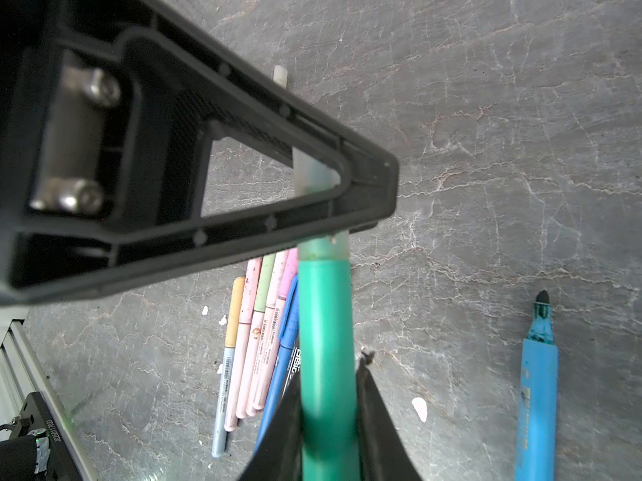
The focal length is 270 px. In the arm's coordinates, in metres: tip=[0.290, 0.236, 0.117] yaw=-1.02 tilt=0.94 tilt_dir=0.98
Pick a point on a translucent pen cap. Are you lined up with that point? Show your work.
Translucent pen cap: at (315, 174)
Going straight down, the gripper lands at: (405, 363)
Error right in the image ≈ 0.019 m (measured in the arm's xy plane; from this camera angle, the point appears left of the landing spot)
Error up in the image ≈ 0.053 m
Image right, in the arm's axes = (cos(yaw), sin(yaw)) = (cos(-1.02), sin(-1.02)) = (0.523, -0.852)
Image up, in the arm's axes = (-sin(yaw), cos(yaw)) = (0.852, 0.523)
Move = error right * image right + error up * image up = 0.019 * (0.523, -0.852) + 0.053 * (0.852, 0.523) = (0.055, 0.012) m
Target = tip + move = (0.290, 0.236) + (0.055, 0.012) = (0.345, 0.248) m
Distance to move = sqrt(0.055^2 + 0.012^2) = 0.056 m
Lined up (within 0.02 m)? 0.056 >= 0.02, so no
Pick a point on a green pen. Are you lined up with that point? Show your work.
Green pen: at (326, 333)
Going straight down, the gripper lands at: (405, 363)
Error right in the image ≈ 0.015 m (measured in the arm's xy plane; from this camera angle, the point appears left of the landing spot)
Error up in the image ≈ 0.015 m
Image right, in the arm's axes = (cos(yaw), sin(yaw)) = (cos(-1.02), sin(-1.02)) = (0.523, -0.852)
Image up, in the arm's axes = (-sin(yaw), cos(yaw)) = (0.852, 0.523)
Move = error right * image right + error up * image up = 0.015 * (0.523, -0.852) + 0.015 * (0.852, 0.523) = (0.021, -0.005) m
Target = tip + move = (0.290, 0.236) + (0.021, -0.005) = (0.311, 0.231) m
Distance to move = sqrt(0.021^2 + (-0.005)^2) = 0.022 m
Lined up (within 0.02 m)? 0.022 >= 0.02, so no
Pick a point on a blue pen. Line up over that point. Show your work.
Blue pen: at (536, 396)
Going straight down, the gripper lands at: (405, 363)
Error right in the image ≈ 0.067 m
Error up in the image ≈ -0.012 m
Image right, in the arm's axes = (cos(yaw), sin(yaw)) = (cos(-1.02), sin(-1.02)) = (0.523, -0.852)
Image up, in the arm's axes = (-sin(yaw), cos(yaw)) = (0.852, 0.523)
Move = error right * image right + error up * image up = 0.067 * (0.523, -0.852) + (-0.012) * (0.852, 0.523) = (0.025, -0.063) m
Target = tip + move = (0.290, 0.236) + (0.025, -0.063) = (0.315, 0.173) m
Distance to move = sqrt(0.025^2 + (-0.063)^2) = 0.068 m
Lined up before the move (within 0.02 m)? 0.068 >= 0.02, so no
